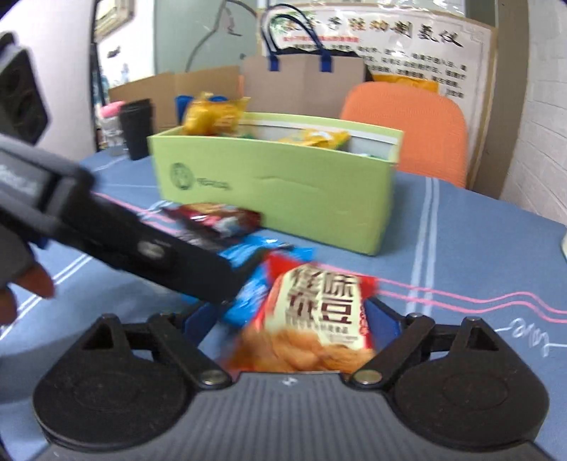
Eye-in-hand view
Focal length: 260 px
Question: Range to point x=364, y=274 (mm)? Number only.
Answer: 220

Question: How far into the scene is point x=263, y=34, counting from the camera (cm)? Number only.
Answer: 66.4

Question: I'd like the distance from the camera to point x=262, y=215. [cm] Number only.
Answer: 26.8

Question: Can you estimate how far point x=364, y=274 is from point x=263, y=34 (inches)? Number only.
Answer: 32.5

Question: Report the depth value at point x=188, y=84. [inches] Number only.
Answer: 33.9

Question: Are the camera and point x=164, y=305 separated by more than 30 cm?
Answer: nope

